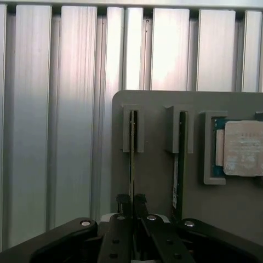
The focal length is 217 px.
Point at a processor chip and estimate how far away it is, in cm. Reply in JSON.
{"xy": [248, 147], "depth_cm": 16.6}
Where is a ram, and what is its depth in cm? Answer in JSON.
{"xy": [132, 158], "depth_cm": 16.1}
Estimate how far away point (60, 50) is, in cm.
18.9
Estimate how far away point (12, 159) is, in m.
0.19
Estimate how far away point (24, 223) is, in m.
0.19
